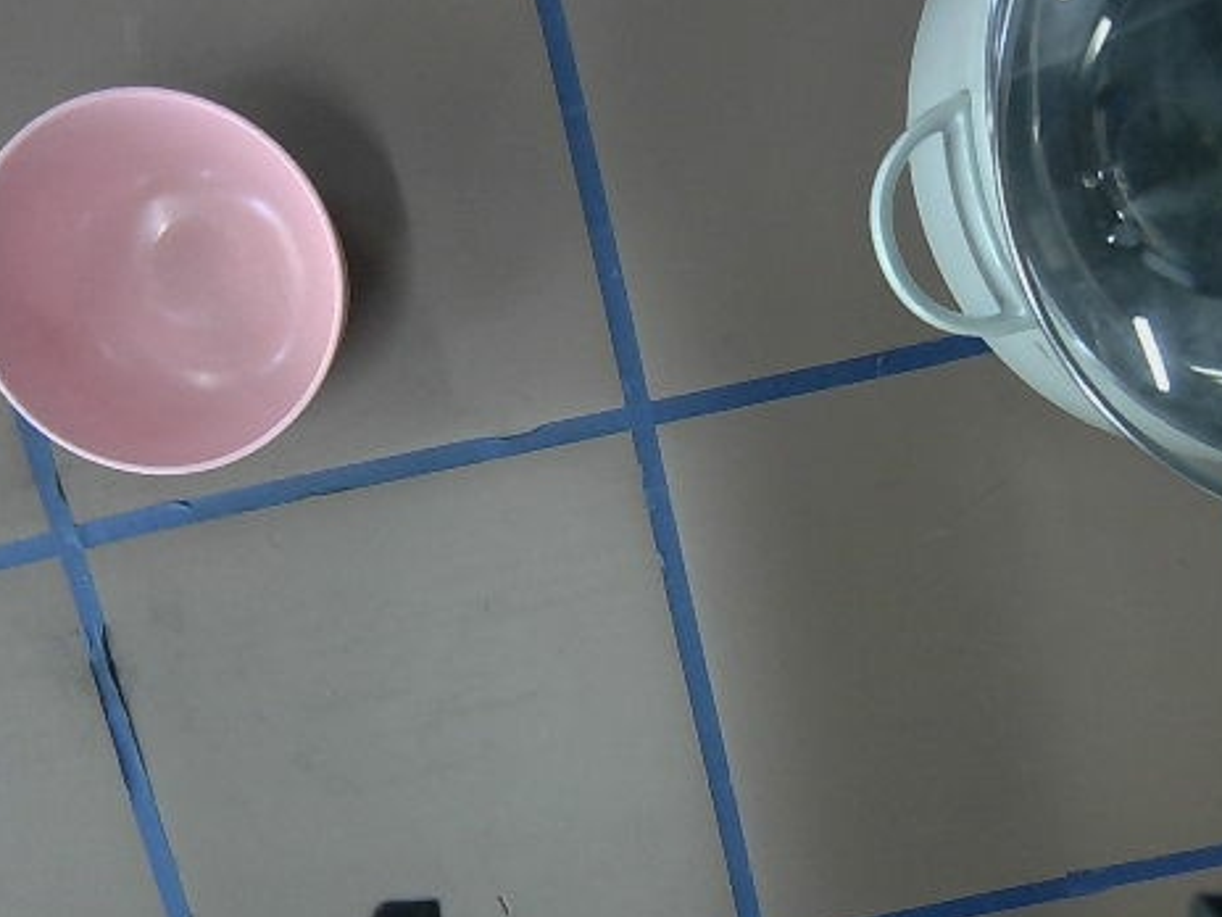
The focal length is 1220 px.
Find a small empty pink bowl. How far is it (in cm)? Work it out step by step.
Pixel: (156, 277)
Edges: (154, 88), (154, 472)
Apparent size = 472 - 88 = 384 px
Physical size: about 13.5 cm
Distance = focal length * physical size / apparent size = 1220 * 13.5 / 384 = 42.9 cm
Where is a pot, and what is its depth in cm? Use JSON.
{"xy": [944, 222], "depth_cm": 40.7}
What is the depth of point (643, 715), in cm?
51.3
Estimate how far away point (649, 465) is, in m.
0.50
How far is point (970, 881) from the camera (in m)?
0.53
